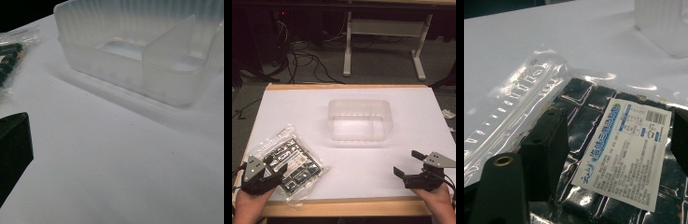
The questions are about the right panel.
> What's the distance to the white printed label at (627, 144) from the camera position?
It's roughly 17.1 centimetres from the lens.
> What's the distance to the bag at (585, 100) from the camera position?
It's roughly 21.0 centimetres from the lens.
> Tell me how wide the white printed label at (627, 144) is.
Looks like 6.1 centimetres.
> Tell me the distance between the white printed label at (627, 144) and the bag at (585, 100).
It comes to 6.7 centimetres.
